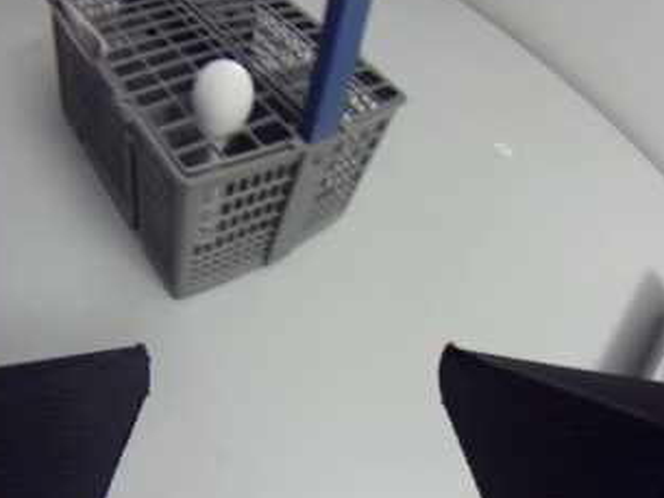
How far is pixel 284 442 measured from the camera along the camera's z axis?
0.27 m

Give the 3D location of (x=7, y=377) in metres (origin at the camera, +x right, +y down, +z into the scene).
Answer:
(-0.046, 0.019, 0.058)

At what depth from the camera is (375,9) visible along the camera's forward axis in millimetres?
600

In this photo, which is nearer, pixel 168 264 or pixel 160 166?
pixel 160 166

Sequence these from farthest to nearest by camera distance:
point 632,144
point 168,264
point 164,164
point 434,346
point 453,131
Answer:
point 632,144, point 453,131, point 434,346, point 168,264, point 164,164

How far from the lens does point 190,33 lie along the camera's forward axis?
0.27 meters

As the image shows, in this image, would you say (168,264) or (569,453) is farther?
(168,264)

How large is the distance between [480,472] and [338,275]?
0.851ft

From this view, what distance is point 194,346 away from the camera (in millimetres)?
284

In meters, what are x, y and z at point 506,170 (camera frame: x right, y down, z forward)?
(0.174, -0.077, 0.469)

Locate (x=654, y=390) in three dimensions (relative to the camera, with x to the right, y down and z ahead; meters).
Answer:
(0.045, 0.020, 0.057)

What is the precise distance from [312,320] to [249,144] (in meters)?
0.13

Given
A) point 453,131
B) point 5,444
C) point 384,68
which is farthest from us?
point 384,68

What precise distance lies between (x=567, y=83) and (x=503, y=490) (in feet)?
2.39

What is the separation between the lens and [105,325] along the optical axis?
27.4cm

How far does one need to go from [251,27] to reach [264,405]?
229 mm

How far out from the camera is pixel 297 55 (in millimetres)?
277

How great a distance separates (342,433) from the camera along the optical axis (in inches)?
10.97

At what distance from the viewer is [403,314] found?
1.112 ft

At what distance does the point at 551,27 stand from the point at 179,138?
637mm

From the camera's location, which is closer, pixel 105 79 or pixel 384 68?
pixel 105 79

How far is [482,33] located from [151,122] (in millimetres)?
586

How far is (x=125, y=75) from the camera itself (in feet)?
0.79
